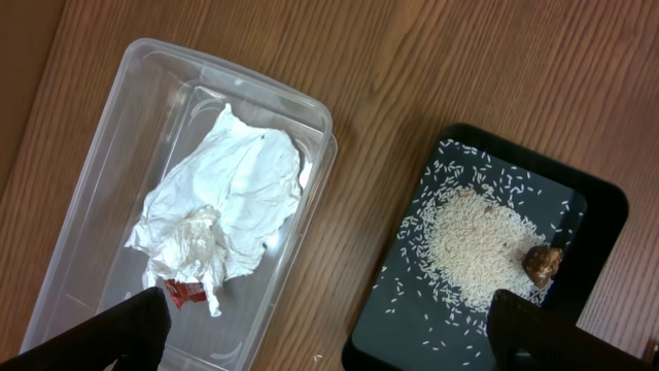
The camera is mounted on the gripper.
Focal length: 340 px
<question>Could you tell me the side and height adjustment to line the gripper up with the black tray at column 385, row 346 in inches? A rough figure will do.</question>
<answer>right: 2, then down: 10</answer>
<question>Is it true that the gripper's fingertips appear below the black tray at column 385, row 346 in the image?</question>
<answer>no</answer>
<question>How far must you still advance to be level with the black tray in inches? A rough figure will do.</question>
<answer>7</answer>
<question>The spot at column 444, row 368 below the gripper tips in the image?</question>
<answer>yes</answer>
